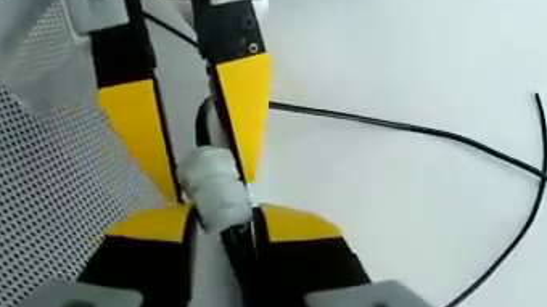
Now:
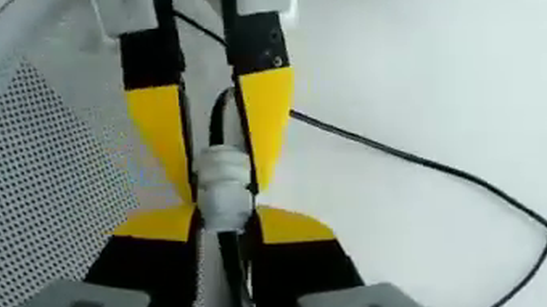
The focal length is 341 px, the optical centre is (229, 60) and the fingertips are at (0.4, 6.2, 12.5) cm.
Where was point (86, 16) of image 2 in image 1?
[56, 22]
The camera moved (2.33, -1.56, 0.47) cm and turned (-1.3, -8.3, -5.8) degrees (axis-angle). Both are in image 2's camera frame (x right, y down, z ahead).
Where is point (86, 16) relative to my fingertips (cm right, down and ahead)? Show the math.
In image 1: (56, 22)
Lens distortion: too large to triangulate
Depth by eye ≈ 23.5 cm
Right of the camera ≈ -10.5 cm
Down from the camera ≈ -3.2 cm
From the fingertips = (right, down, depth) - fingertips = (-10.5, -3.2, 23.5) - (0.4, 6.2, 12.5) = (-10.9, -9.4, 11.0) cm
Would closing now pinch that exact spot? no
